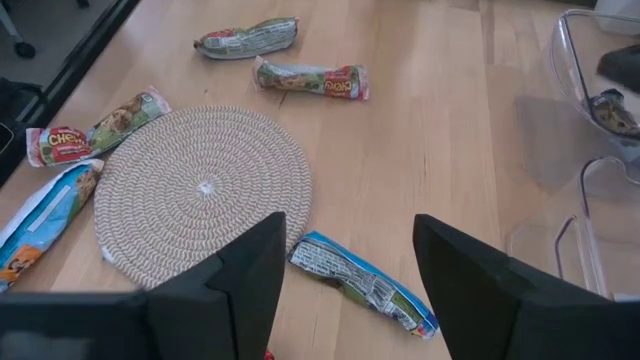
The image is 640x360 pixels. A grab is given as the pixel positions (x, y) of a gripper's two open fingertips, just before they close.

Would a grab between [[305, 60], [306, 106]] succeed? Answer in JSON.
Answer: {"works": true}

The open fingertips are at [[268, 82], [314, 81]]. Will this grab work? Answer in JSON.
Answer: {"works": false, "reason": "too_narrow"}

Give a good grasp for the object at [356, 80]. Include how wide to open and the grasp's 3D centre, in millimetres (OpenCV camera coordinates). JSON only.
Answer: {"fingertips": [[309, 101], [311, 64]], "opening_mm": 58, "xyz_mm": [-10, -113, 377]}

